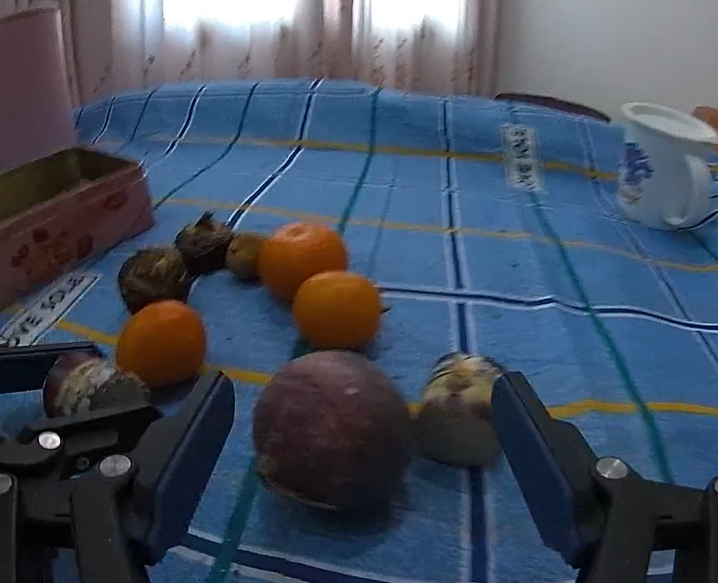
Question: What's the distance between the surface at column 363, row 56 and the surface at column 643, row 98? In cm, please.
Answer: 152.1

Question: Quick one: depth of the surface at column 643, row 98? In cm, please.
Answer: 180.8

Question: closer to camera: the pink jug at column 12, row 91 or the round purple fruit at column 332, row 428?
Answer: round purple fruit

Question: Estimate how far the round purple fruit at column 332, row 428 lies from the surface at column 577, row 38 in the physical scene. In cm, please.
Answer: 259.2

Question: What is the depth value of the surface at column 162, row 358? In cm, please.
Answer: 16.0

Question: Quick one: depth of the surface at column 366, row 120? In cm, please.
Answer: 44.2

